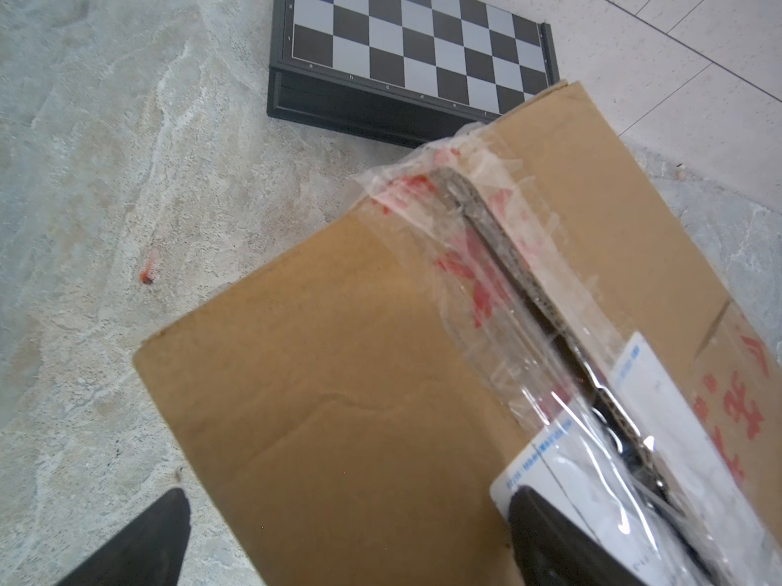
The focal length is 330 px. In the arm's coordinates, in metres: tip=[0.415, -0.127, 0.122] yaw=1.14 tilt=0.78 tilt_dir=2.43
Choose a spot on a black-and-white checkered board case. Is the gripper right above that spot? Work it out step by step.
Black-and-white checkered board case: pixel (413, 62)
Where the gripper would land: (343, 507)
Error right in the image ≈ 0.074 m
Error up in the image ≈ 0.264 m
Image right, in the arm's axes = (cos(yaw), sin(yaw)) = (cos(1.14), sin(1.14)) = (0.418, 0.909)
Image up, in the arm's axes = (-sin(yaw), cos(yaw)) = (-0.909, 0.418)
Move = error right × image right + error up × image up = 0.074 × (0.418, 0.909) + 0.264 × (-0.909, 0.418) = (-0.209, 0.178) m
Goal = tip + move = (0.415, -0.127) + (-0.209, 0.178) = (0.206, 0.051) m
Length of the move = √((-0.209)² + 0.178²) = 0.275 m
Lined up (within 0.02 m)? 0.275 ≥ 0.02, so no
